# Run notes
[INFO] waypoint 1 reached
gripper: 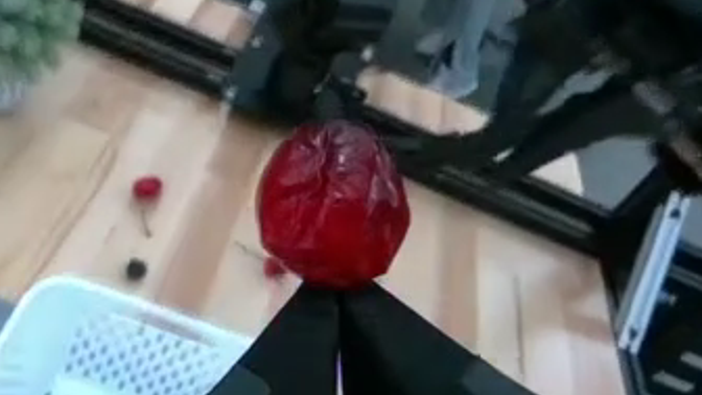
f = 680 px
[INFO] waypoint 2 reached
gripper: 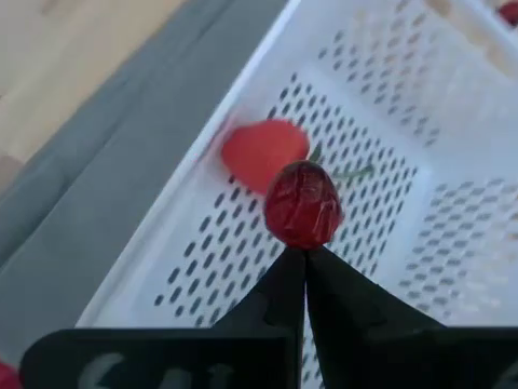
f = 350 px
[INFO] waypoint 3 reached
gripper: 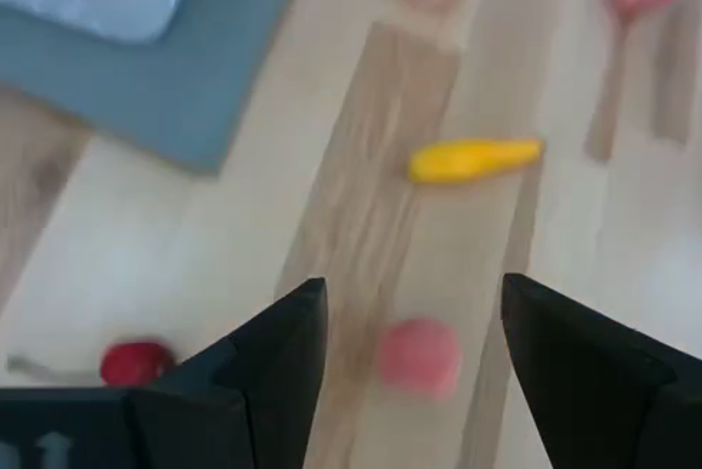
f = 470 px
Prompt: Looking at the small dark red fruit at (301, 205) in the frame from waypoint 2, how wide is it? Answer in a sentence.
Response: The small dark red fruit at (301, 205) in the frame from waypoint 2 is roughly 2.2cm across.

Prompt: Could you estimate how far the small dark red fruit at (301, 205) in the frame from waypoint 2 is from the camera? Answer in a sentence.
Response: Measured from the camera, the small dark red fruit at (301, 205) in the frame from waypoint 2 is 9.2cm away.

